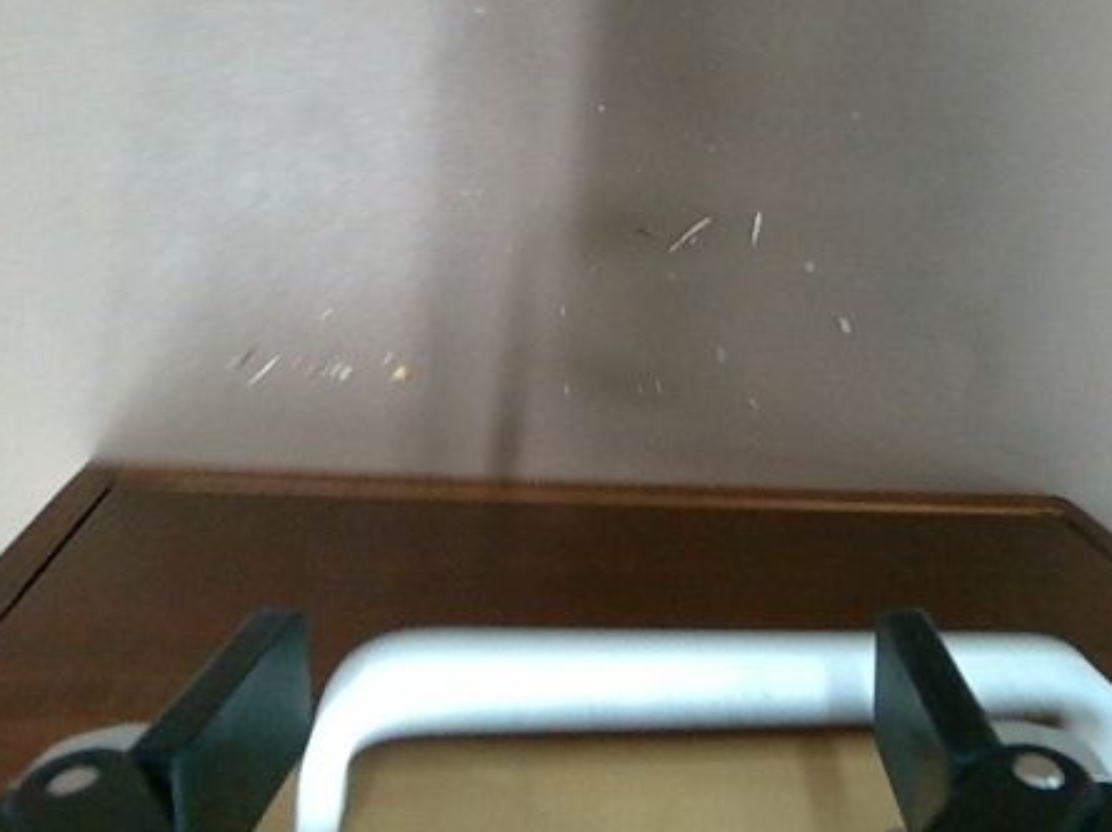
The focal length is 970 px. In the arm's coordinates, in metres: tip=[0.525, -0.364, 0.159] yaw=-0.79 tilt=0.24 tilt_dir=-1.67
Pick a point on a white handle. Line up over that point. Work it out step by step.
White handle: pixel (413, 683)
Going straight down, the gripper lands at: (543, 343)
Error right in the image ≈ -0.030 m
Error up in the image ≈ -0.011 m
Image right, in the arm's axes = (cos(yaw), sin(yaw)) = (cos(-0.79), sin(-0.79)) = (0.704, -0.710)
Image up, in the arm's axes = (-sin(yaw), cos(yaw)) = (0.710, 0.704)
Move = error right · image right + error up · image up = -0.030 · (0.704, -0.710) + (-0.011) · (0.710, 0.704) = (-0.029, 0.014) m
New position = tip + move = (0.525, -0.364) + (-0.029, 0.014) = (0.496, -0.350) m
Length of the move = √((-0.029)² + 0.014²) = 0.032 m
Lined up already (within 0.02 m)? 0.032 ≥ 0.02, so no
